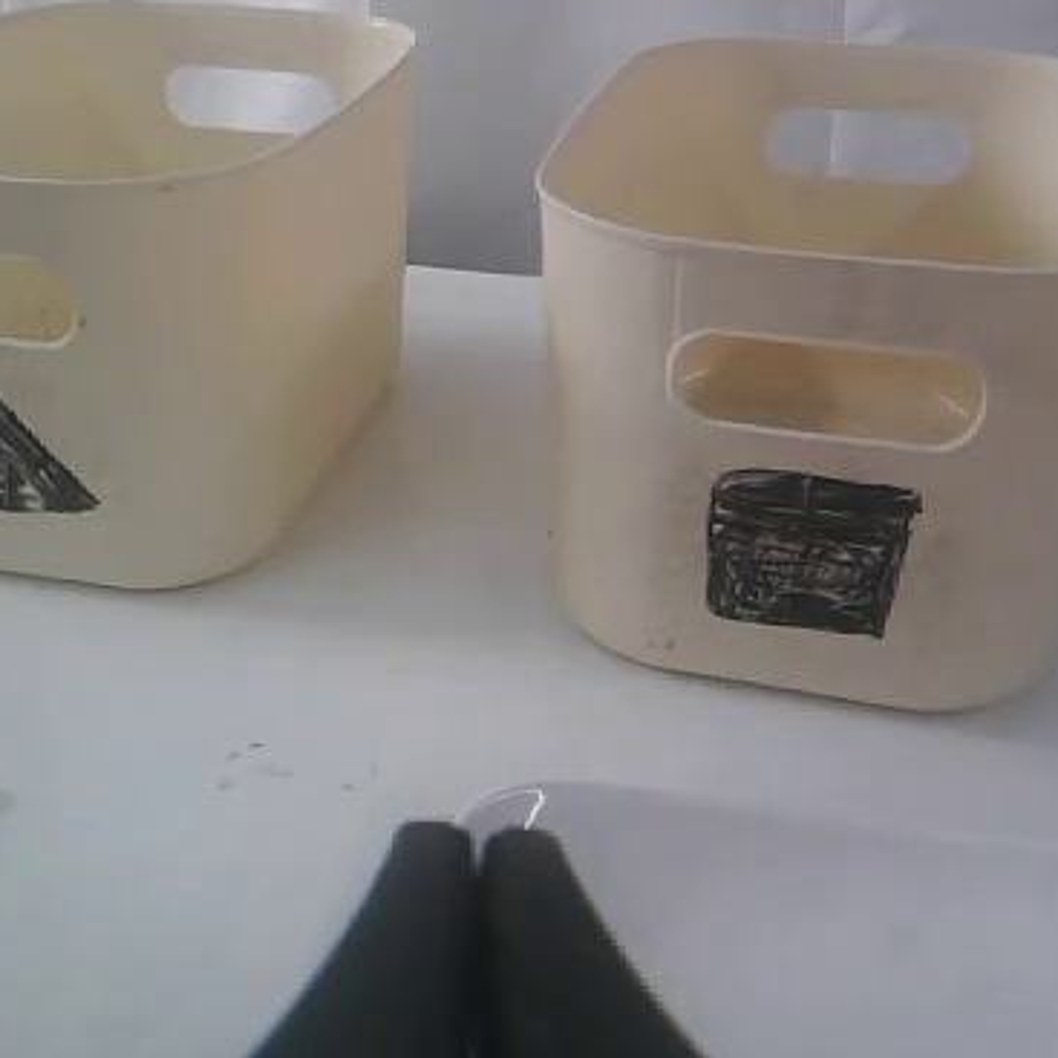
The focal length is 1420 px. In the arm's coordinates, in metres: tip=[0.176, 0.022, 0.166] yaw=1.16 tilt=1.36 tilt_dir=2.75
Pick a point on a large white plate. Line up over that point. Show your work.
Large white plate: at (1053, 1033)
Where the gripper would land: below the picture
Offset right in the picture ≈ 0.130 m
Offset up in the picture ≈ 0.134 m
Picture right, in the arm's axes = (cos(yaw), sin(yaw)) = (cos(1.16), sin(1.16)) = (0.399, 0.917)
Picture up, in the arm's axes = (-sin(yaw), cos(yaw)) = (-0.917, 0.399)
Move = offset right × picture right + offset up × picture up = 0.130 × (0.399, 0.917) + 0.134 × (-0.917, 0.399) = (-0.071, 0.173) m
Target = tip + move = (0.176, 0.022) + (-0.071, 0.173) = (0.105, 0.195) m
Distance to move = √((-0.071)² + 0.173²) = 0.187 m
Lined up before the move (within 0.02 m)? 0.187 ≥ 0.02, so no
